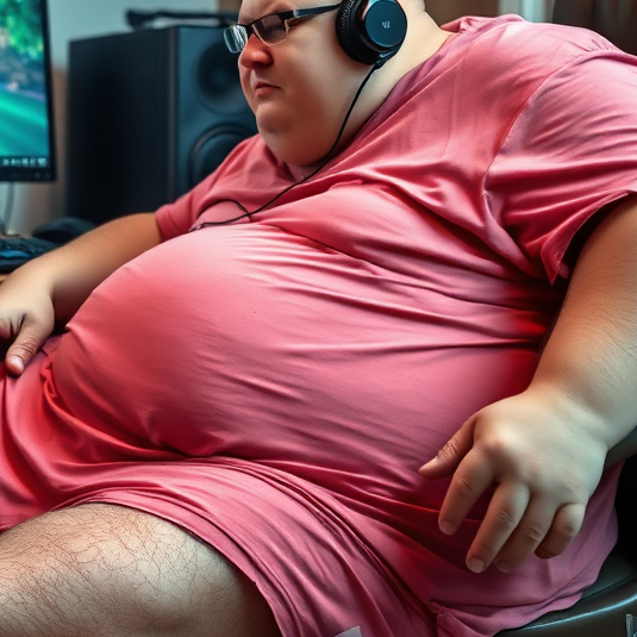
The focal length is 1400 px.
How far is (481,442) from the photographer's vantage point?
1.25 m

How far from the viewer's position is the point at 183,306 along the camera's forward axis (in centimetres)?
143

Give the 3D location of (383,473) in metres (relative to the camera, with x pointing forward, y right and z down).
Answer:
(1.39, 0.06, 0.15)

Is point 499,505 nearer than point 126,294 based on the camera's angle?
Yes

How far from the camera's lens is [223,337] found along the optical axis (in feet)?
4.59

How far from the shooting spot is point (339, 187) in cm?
156

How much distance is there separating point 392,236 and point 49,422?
43 cm

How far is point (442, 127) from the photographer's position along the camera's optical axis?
154 centimetres

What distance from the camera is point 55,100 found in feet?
8.76

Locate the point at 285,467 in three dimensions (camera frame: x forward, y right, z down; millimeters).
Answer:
(1387, -33, 147)

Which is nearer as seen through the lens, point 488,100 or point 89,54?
point 488,100

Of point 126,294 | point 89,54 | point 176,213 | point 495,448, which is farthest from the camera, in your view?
point 89,54

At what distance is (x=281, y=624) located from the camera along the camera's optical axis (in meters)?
1.32

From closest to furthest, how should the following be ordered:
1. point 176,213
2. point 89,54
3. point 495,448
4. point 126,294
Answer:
point 495,448
point 126,294
point 176,213
point 89,54

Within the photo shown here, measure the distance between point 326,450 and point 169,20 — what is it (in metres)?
1.71

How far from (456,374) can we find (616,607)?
29cm

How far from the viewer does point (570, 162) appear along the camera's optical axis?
55.7 inches

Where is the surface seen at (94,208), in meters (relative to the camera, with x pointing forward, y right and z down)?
(2.57, -0.41, -0.20)

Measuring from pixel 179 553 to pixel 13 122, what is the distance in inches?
49.4

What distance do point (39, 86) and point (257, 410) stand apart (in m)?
1.19

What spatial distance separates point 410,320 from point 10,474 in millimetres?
463

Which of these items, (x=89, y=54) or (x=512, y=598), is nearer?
(x=512, y=598)

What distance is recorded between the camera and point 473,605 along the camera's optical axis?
140 cm
